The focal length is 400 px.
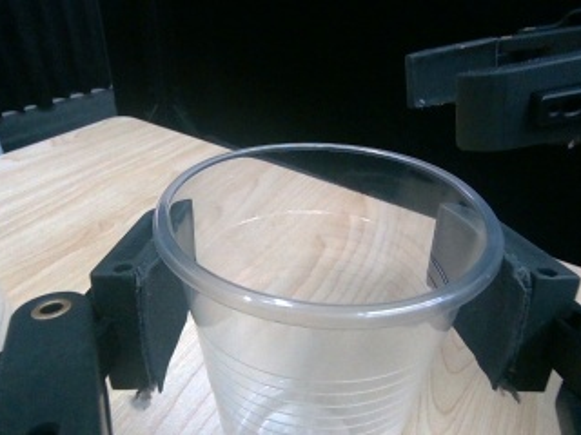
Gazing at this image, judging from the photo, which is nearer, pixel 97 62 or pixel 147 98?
pixel 147 98

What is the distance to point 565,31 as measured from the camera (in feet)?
0.525

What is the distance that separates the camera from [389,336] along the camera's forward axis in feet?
0.208

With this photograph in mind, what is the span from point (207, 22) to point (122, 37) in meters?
0.322

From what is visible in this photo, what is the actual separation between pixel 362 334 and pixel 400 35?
99.6 centimetres

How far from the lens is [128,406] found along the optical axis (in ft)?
0.667

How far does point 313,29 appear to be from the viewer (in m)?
1.037

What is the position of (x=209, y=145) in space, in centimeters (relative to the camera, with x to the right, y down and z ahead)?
(-9.8, -8.6, 47.3)

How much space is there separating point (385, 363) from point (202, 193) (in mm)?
56

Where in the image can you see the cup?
(320, 299)

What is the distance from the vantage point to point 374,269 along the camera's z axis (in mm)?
116

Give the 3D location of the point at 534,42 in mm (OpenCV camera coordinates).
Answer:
(100, -72, 164)

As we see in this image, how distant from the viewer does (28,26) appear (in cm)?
182.4

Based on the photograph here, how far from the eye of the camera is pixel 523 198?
2.484 feet

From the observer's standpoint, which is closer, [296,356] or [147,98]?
[296,356]

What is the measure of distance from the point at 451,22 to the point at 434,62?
0.820 m

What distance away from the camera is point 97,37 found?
213.1cm

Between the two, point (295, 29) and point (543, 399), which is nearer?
point (543, 399)
